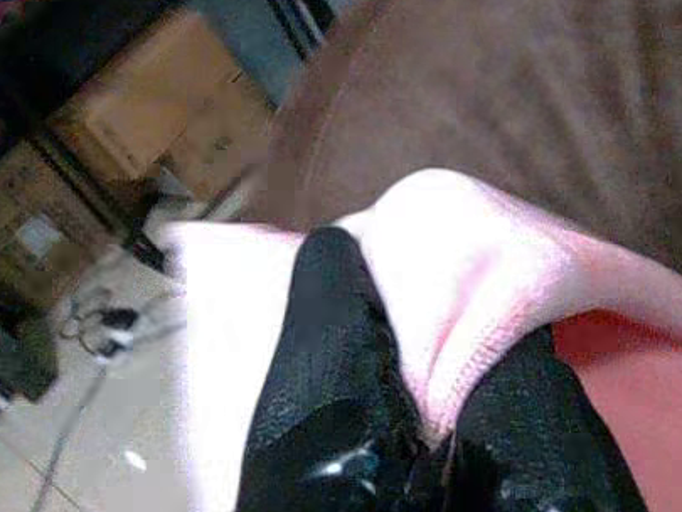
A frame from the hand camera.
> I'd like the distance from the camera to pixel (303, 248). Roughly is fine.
8 centimetres
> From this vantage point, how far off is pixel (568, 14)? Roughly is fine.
48 centimetres
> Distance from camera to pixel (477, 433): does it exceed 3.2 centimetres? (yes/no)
yes
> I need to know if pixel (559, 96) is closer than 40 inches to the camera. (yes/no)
yes
